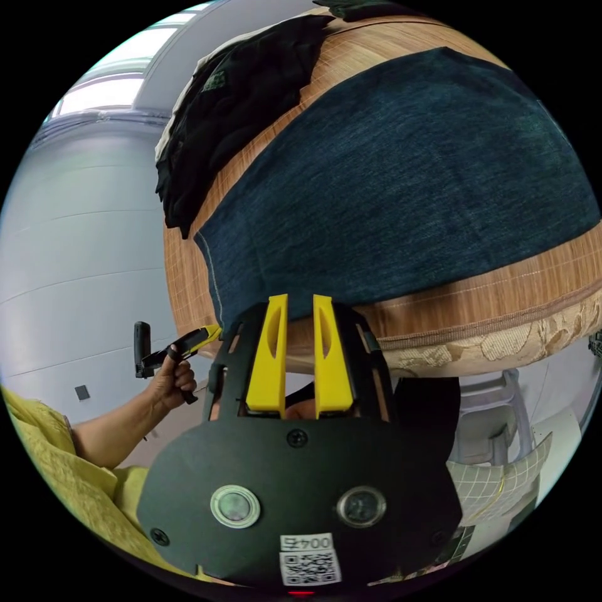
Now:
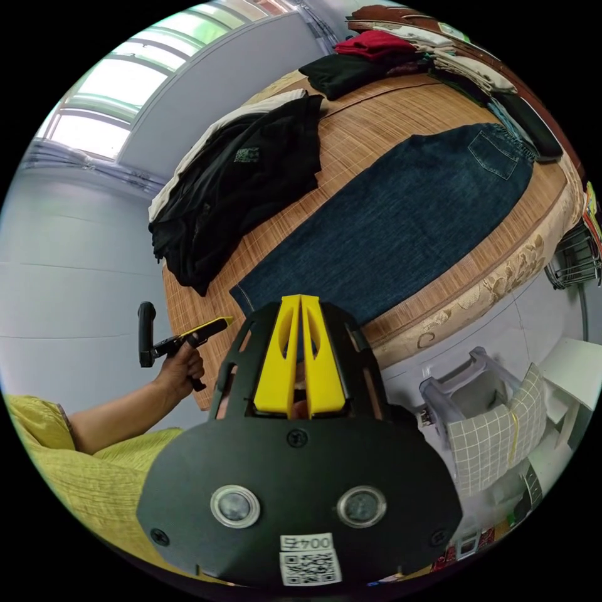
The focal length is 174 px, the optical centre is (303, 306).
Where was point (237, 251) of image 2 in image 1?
[211, 191]
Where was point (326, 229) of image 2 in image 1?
[290, 160]
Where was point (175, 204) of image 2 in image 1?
[170, 142]
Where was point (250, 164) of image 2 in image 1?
[216, 91]
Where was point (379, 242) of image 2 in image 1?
[363, 183]
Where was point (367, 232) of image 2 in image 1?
[347, 163]
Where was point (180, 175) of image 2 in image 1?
[175, 113]
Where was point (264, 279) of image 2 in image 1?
[223, 227]
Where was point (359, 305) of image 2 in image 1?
[306, 285]
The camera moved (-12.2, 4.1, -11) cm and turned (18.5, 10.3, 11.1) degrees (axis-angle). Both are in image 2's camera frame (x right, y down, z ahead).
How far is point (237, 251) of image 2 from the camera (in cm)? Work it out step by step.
In image 1: (211, 191)
Lens distortion: too large to triangulate
Depth by eye ≈ 43.0 cm
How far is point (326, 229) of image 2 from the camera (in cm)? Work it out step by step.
In image 1: (290, 160)
Lens distortion: too large to triangulate
Depth by eye ≈ 31.6 cm
